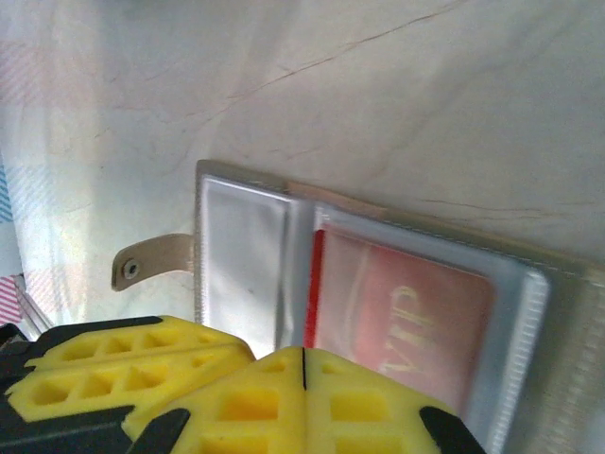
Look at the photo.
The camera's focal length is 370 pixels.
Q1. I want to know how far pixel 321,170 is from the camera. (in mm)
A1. about 129 mm

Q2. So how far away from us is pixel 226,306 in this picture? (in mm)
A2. about 169 mm

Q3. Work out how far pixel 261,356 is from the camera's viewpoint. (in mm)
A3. about 157 mm

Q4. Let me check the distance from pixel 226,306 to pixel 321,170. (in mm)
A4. about 80 mm

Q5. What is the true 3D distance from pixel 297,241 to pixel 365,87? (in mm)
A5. about 54 mm

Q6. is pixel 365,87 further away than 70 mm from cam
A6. yep

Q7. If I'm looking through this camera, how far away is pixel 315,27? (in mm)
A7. about 120 mm

